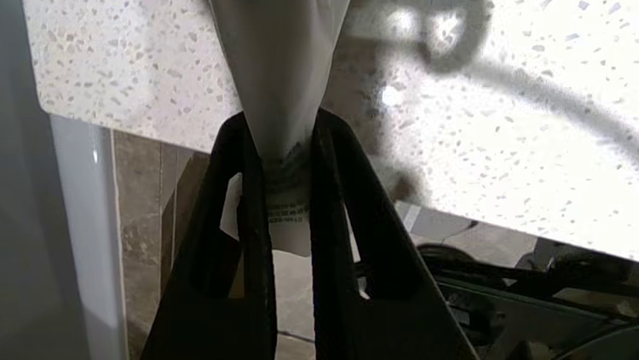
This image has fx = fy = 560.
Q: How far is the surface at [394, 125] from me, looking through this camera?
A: about 255mm
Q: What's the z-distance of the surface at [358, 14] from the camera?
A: about 222mm
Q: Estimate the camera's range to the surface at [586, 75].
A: about 227mm
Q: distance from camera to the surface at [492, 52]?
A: about 225mm
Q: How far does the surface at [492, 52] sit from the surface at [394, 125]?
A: about 52mm
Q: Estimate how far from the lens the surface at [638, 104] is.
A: about 233mm
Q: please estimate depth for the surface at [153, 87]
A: about 256mm
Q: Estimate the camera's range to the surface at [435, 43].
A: about 226mm
